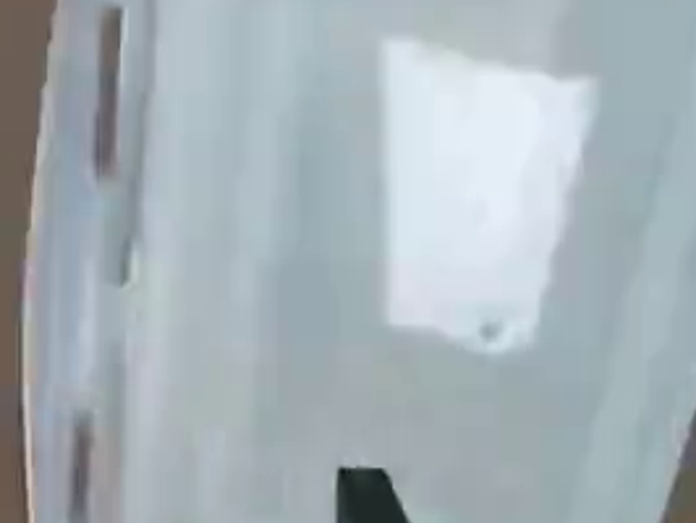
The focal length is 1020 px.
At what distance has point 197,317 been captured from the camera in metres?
0.299

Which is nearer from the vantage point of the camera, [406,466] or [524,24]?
[524,24]

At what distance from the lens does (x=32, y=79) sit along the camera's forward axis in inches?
14.35

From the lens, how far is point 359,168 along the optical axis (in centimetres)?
29.7

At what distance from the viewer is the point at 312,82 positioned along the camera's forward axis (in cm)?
27.8

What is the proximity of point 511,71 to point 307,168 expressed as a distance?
0.062m

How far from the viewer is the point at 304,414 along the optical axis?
1.091ft

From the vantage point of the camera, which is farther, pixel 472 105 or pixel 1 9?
pixel 1 9

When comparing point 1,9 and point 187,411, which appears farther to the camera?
point 1,9

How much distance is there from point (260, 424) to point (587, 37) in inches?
5.98

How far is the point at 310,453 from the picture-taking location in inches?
13.38

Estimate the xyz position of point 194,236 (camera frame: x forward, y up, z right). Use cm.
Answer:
(28.5, 0.7, -4.3)

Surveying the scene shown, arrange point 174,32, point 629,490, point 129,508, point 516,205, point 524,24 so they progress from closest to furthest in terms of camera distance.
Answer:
point 174,32
point 524,24
point 516,205
point 129,508
point 629,490

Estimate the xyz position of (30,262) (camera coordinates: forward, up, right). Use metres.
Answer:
(0.364, -0.001, -0.117)

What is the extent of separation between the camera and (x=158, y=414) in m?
0.312

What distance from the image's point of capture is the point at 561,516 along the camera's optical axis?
1.183 feet

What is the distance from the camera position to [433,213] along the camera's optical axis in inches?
12.09

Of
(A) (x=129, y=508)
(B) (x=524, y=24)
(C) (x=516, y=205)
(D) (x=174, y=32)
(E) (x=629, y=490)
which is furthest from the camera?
(E) (x=629, y=490)

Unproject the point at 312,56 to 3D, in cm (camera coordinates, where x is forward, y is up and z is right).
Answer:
(27.4, 5.6, -0.9)

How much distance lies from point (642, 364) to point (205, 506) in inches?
5.62

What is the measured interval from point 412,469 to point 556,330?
0.218 ft

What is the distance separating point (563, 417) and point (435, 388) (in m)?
0.041

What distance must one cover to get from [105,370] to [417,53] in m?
0.160
